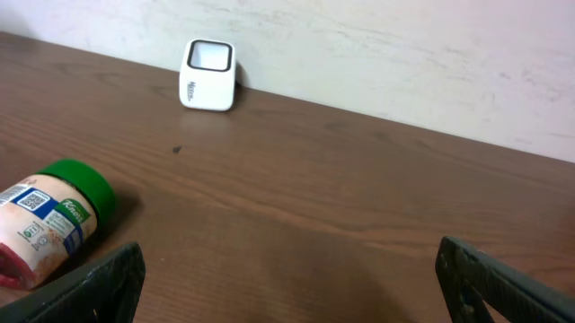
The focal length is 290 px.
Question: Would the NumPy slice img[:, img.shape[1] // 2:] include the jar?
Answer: No

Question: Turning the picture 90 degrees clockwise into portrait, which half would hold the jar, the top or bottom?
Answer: Top

